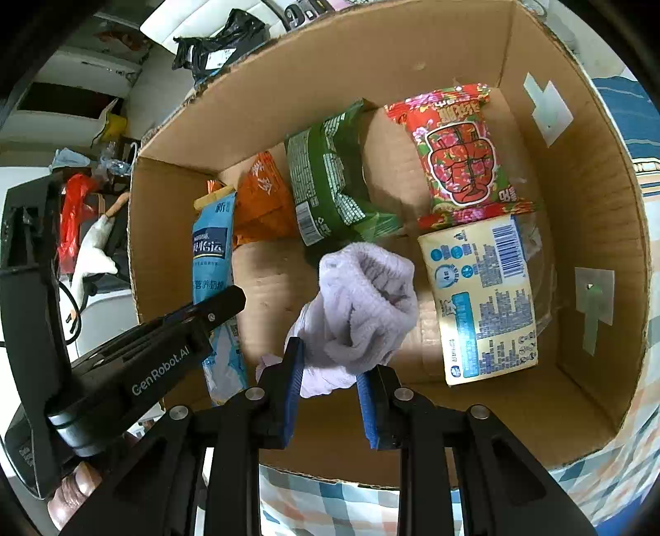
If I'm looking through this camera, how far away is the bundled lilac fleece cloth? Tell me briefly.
About 0.086 m.

